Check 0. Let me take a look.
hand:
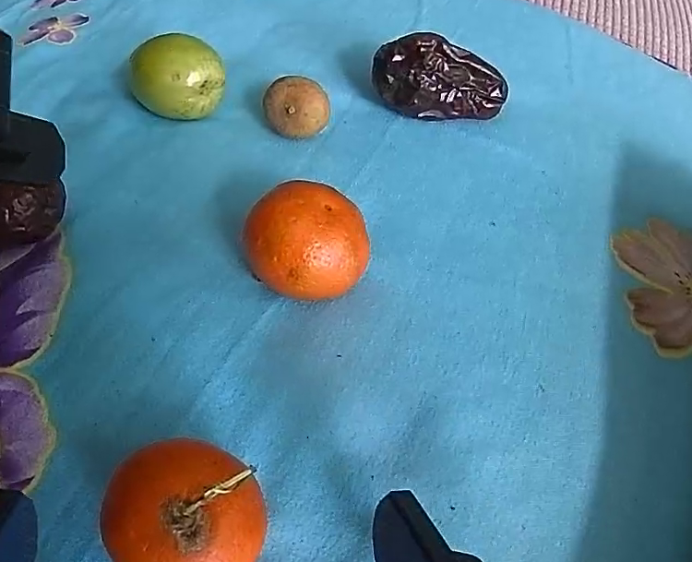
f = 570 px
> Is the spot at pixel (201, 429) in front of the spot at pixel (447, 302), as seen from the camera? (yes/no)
Yes
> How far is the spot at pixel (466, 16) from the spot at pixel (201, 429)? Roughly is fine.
Looks like 11 inches.
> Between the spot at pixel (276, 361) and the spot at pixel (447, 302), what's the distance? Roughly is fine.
I get 2 inches.
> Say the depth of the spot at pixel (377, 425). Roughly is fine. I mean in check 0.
6 inches, roughly.
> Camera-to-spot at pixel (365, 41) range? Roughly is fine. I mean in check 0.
It's 11 inches away.
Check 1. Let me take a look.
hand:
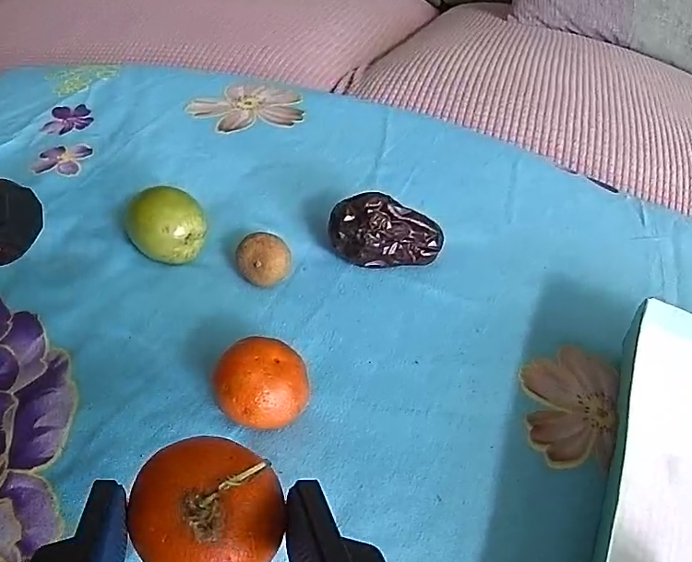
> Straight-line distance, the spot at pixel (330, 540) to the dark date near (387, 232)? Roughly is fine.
Around 8 inches.
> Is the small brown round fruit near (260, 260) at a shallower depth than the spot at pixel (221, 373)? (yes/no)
No
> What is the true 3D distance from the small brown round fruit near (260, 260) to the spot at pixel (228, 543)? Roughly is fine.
It comes to 7 inches.
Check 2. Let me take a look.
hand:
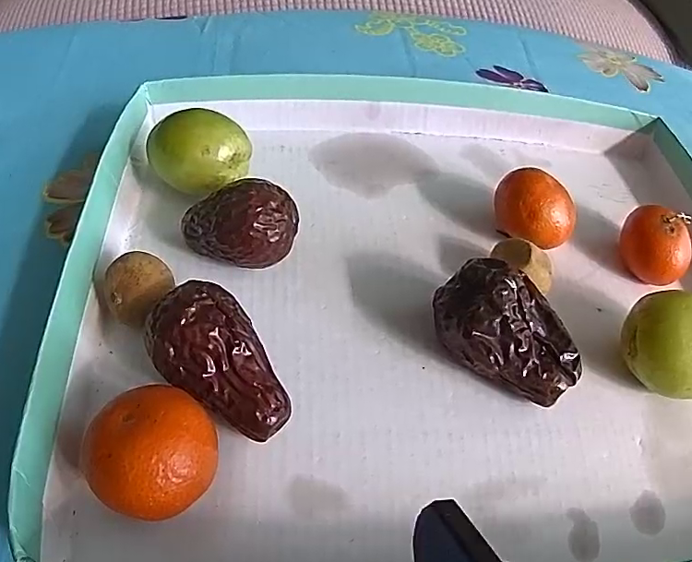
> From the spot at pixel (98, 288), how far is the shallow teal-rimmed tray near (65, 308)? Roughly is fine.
Around 1 inch, point to point.
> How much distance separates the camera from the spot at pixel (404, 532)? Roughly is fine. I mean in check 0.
4 inches, roughly.
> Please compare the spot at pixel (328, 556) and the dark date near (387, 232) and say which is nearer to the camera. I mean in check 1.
The nearer one is the spot at pixel (328, 556).
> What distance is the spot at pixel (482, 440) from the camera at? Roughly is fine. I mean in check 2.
Roughly 7 inches.
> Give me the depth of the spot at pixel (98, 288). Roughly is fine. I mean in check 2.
Roughly 8 inches.
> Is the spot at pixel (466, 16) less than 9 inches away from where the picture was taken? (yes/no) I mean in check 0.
No
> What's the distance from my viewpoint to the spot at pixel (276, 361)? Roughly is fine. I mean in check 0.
The spot at pixel (276, 361) sits about 6 inches away.
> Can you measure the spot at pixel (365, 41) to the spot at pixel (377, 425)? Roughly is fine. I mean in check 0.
About 8 inches.
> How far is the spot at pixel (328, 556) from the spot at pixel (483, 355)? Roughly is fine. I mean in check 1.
Around 7 inches, point to point.
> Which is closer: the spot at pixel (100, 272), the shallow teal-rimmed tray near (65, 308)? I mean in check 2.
Looks like the shallow teal-rimmed tray near (65, 308).
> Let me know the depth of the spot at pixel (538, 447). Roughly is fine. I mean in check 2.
Its depth is about 7 inches.
